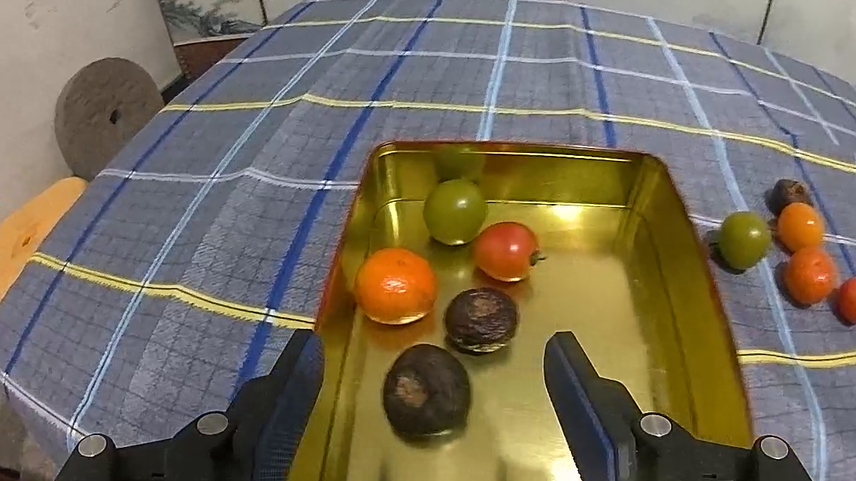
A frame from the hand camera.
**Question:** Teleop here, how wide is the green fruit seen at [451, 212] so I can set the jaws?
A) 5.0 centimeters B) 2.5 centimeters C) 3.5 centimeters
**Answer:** C

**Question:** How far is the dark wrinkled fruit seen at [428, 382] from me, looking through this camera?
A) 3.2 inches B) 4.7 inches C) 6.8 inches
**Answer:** C

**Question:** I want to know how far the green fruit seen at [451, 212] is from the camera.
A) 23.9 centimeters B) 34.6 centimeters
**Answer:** A

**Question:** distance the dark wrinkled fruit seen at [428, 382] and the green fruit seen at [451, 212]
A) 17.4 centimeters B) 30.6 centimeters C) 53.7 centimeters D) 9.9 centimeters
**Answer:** D

